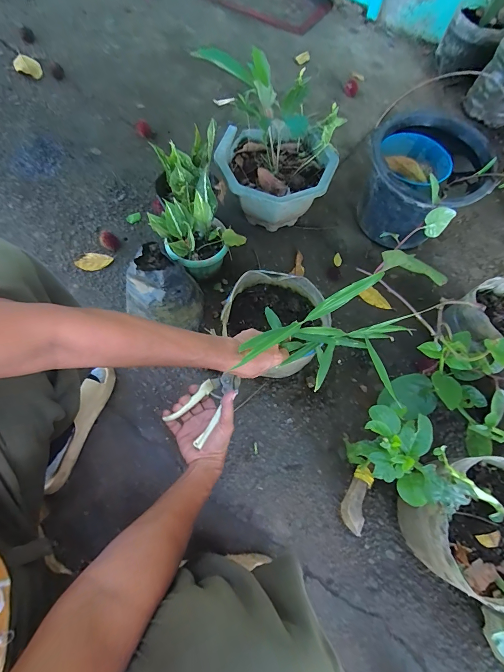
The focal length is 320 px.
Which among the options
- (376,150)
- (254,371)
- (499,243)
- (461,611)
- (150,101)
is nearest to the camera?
(254,371)

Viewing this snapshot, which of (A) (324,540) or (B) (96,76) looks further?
(B) (96,76)

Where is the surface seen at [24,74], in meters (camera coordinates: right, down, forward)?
(-0.740, -0.853, 1.053)

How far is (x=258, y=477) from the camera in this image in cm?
63.2

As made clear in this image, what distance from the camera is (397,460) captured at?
1.572 feet

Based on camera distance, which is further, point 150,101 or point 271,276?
point 150,101

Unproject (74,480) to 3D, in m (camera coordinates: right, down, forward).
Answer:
(-0.330, 0.269, 0.603)

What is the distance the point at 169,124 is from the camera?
102.3 cm

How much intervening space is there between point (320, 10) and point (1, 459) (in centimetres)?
177.2

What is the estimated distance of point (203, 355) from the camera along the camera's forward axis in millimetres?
419

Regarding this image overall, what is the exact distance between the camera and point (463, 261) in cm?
86.5

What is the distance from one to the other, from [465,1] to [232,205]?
3.579ft

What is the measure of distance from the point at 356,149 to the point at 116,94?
0.796 m

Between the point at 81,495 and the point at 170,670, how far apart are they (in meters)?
0.468

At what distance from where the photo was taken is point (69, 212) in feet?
2.783

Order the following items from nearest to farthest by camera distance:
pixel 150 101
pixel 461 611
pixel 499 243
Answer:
1. pixel 461 611
2. pixel 499 243
3. pixel 150 101

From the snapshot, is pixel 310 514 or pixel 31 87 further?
pixel 31 87

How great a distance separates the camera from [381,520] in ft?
2.030

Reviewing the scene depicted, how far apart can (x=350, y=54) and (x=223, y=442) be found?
1.486 metres

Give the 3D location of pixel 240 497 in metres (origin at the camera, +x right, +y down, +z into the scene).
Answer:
(-0.022, 0.307, 0.616)

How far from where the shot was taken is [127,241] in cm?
81.4

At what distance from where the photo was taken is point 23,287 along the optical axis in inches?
12.24

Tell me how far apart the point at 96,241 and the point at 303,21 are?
1.253m
